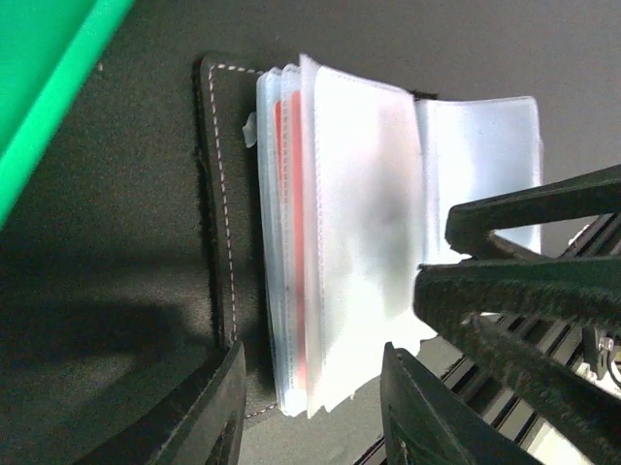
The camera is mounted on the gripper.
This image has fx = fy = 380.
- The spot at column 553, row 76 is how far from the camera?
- approximately 241 mm
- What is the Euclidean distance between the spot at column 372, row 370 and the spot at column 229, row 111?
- approximately 92 mm
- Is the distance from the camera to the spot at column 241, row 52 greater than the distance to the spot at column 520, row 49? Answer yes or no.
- no
